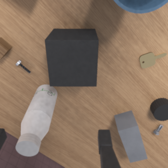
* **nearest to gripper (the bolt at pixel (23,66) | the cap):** The bolt
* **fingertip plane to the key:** 7.2 in
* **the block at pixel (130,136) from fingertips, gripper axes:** 4.6 in to the right / 6.0 in down / 5.4 in forward
